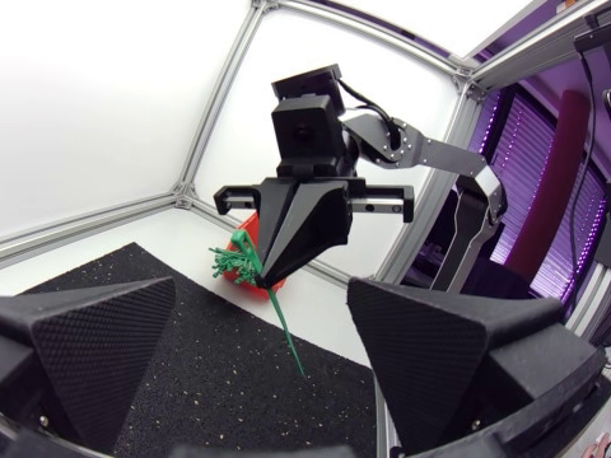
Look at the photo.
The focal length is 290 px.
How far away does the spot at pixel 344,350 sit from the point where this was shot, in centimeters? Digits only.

59.0

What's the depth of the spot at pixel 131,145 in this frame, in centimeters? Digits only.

57.2

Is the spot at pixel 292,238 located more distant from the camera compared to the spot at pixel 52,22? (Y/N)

N

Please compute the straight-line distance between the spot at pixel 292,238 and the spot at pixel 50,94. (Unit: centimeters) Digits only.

46.3

